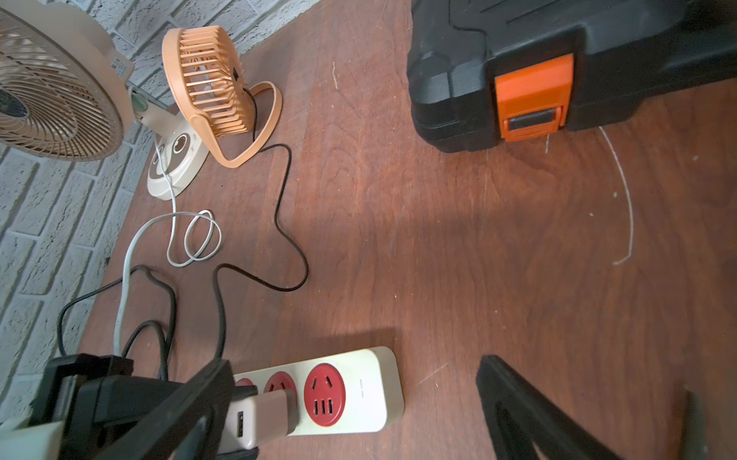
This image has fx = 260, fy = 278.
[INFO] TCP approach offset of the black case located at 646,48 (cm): 7.6
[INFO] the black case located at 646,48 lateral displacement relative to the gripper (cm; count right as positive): 13.0
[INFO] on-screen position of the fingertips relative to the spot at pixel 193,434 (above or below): above
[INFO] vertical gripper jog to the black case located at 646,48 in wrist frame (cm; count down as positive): -10.3
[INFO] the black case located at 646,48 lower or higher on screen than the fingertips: higher
